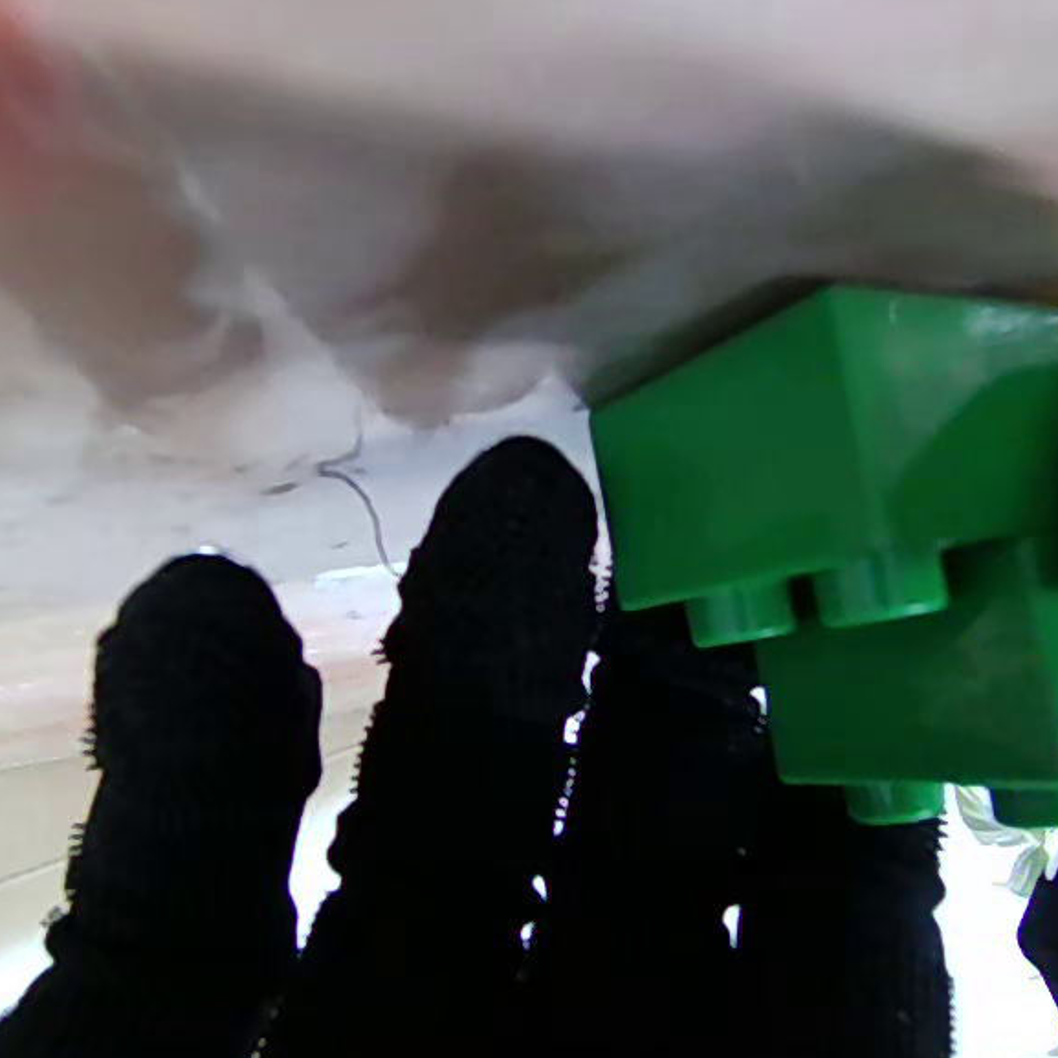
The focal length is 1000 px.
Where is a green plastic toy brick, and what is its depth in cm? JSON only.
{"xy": [835, 464], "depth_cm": 7.3}
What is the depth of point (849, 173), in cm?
6.0
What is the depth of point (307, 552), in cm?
12.9
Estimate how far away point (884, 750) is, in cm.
8.6
